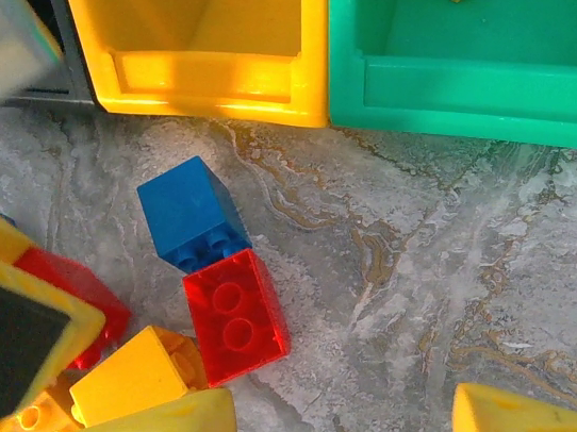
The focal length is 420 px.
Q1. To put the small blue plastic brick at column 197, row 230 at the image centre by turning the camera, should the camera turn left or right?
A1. left

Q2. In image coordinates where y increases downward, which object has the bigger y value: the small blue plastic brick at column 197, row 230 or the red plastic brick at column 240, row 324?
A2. the red plastic brick

